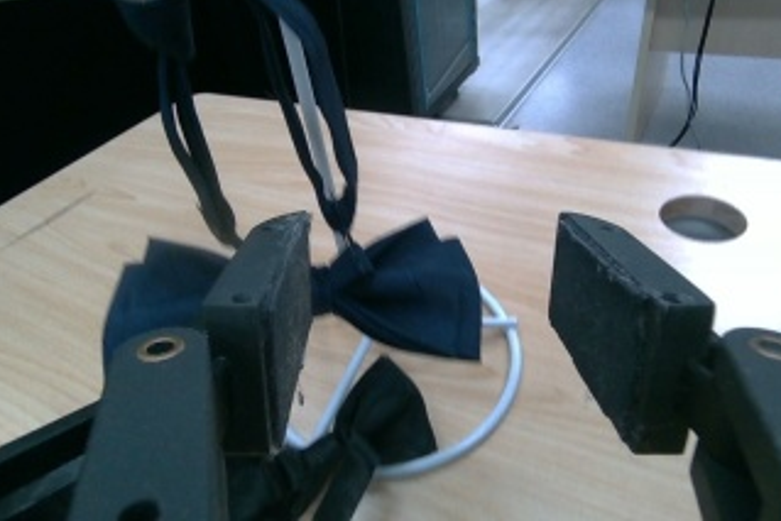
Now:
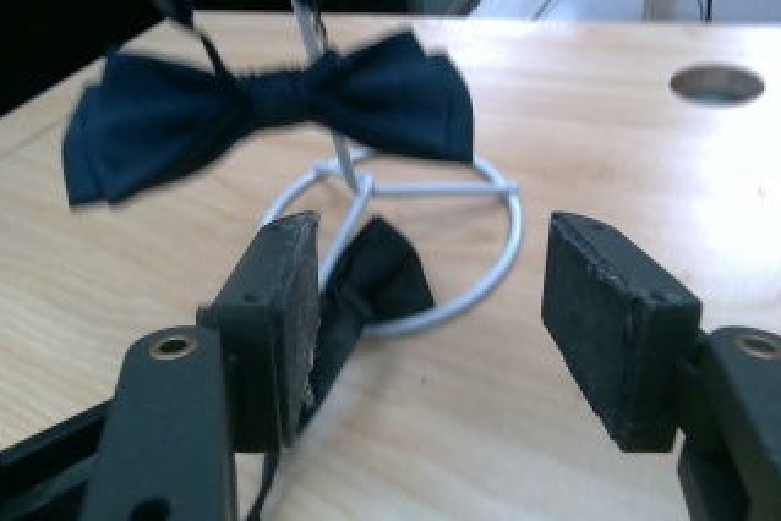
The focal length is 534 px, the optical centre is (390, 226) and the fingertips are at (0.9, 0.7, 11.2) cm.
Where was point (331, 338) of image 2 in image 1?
[342, 490]
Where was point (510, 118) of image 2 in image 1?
[509, 240]
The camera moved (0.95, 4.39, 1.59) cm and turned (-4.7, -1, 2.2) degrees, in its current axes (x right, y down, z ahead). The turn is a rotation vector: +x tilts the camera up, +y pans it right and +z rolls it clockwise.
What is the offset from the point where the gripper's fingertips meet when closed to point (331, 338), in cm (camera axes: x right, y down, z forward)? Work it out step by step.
In image 1: (342, 490)
Lens distortion: small
With the camera's turn undone = (342, 490) rotated by (4.7, 1, -2.2) degrees = (362, 439)
Parallax in y = 439 − 338 = 101 px
Pixels from centre = 439 − 226 = 213 px
Depth = (focal length × move down − pixels from centre × move ahead) / parallax = (534 × 4.39 − 213 × 1.59) / 101 = (2344.26 − 338.67) / 101 = 2005.59 / 101 = 19.9 cm
Right of the camera = (x − centre x) × depth / focal length = (331 − 390) × 19.9 / 534 = -2.2 cm
Down from the camera = (y − centre y) × depth / focal length = (338 − 226) × 19.9 / 534 = 4.2 cm
Offset = (right, down, depth) − fingertips = (-2.2, 4.2, 19.9) − (0.9, 0.7, 11.2) = (-3.1, 3.5, 8.7) cm
Would the fingertips close on that exact spot? no
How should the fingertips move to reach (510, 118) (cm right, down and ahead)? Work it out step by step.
In image 1: (509, 240)
Lens distortion: small
With the camera's turn undone = (509, 240) rotated by (4.7, 1, -2.2) degrees = (519, 191)
Parallax in y = 191 − 118 = 73 px
Pixels from centre = 191 − 226 = -35 px
Depth = (focal length × move down − pixels from centre × move ahead) / parallax = (534 × 4.39 − (-35) × 1.59) / 73 = (2344.26 − (-55.65)) / 73 = 2399.91 / 73 = 32.9 cm
Right of the camera = (x − centre x) × depth / focal length = (510 − 390) × 32.9 / 534 = 7.4 cm
Down from the camera = (y − centre y) × depth / focal length = (118 − 226) × 32.9 / 534 = -6.7 cm
Offset = (right, down, depth) − fingertips = (7.4, -6.7, 32.9) − (0.9, 0.7, 11.2) = (6.5, -7.4, 21.7) cm
Would the fingertips close on that exact spot? no
